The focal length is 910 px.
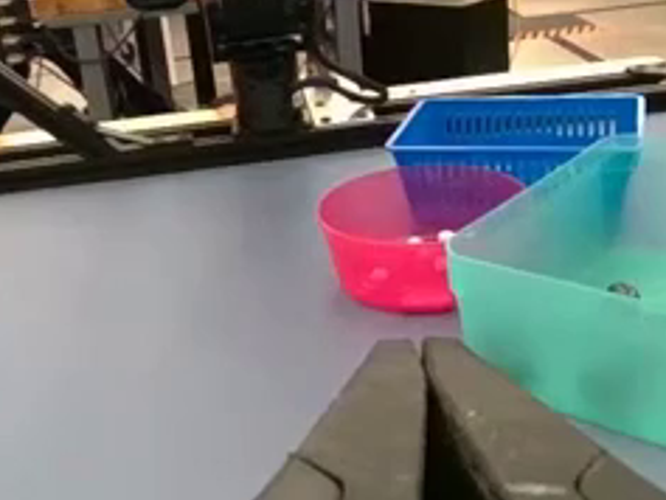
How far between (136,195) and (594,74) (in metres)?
0.428

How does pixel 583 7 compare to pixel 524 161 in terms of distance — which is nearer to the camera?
pixel 524 161

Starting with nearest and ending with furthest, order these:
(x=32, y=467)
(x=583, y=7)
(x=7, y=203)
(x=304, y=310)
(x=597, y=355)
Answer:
(x=597, y=355)
(x=32, y=467)
(x=304, y=310)
(x=7, y=203)
(x=583, y=7)

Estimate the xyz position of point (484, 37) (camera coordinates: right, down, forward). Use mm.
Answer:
(485, -679, 2928)

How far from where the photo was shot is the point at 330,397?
1.365ft

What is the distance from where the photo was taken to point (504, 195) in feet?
1.733

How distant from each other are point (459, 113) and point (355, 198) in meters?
0.123

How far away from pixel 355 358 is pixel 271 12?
34.8 cm

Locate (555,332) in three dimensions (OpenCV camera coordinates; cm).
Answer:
(8.8, 3.3, 36.6)

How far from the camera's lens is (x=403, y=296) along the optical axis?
1.552ft

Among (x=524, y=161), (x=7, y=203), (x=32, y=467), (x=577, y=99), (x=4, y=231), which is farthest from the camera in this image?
(x=7, y=203)

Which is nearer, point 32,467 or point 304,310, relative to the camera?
point 32,467

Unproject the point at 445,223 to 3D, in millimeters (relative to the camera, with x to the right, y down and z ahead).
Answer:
(68, -16, 558)

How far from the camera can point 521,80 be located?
2.826 ft

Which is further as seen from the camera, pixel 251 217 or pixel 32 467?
pixel 251 217

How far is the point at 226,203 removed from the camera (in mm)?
666

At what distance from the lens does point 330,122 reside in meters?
0.760

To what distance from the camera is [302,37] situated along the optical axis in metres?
0.727

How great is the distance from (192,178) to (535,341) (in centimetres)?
41.6

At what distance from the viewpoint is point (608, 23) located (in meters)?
4.637

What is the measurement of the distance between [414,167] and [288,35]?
21.7 centimetres

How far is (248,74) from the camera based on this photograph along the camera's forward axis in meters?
0.731

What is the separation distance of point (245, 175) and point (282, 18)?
4.92 inches
